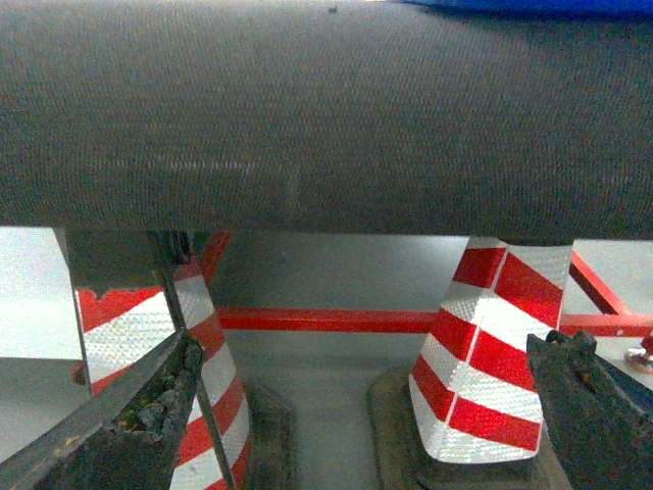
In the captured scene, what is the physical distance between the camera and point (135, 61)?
136mm

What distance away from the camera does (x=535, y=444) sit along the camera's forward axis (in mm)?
705

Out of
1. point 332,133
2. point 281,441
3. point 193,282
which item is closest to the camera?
point 332,133

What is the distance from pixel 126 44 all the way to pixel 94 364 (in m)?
0.473

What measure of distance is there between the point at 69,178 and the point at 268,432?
775 millimetres

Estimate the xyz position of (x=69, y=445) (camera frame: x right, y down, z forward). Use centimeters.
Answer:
(-3.9, 2.8, 6.0)

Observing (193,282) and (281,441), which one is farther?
(281,441)

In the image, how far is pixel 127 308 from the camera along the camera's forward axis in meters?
0.474

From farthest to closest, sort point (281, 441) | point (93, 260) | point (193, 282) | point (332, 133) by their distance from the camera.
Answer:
1. point (281, 441)
2. point (193, 282)
3. point (93, 260)
4. point (332, 133)

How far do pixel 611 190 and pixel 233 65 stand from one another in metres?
0.136

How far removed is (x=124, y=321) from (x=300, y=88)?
1.436 feet

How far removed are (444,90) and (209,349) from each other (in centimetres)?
52.2

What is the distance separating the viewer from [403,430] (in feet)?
2.853

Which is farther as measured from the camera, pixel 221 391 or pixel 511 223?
pixel 221 391

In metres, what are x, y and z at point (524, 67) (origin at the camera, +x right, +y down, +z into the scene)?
(0.064, -0.063, 0.139)

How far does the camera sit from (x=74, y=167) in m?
0.135

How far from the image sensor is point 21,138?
0.434 ft

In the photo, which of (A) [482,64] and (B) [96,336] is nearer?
(A) [482,64]

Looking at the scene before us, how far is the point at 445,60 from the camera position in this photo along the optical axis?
0.453ft

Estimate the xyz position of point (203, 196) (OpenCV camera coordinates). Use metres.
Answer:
(-0.046, -0.020, 0.142)

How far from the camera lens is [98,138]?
13.4 cm

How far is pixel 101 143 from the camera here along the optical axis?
134mm

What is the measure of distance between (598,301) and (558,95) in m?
1.200
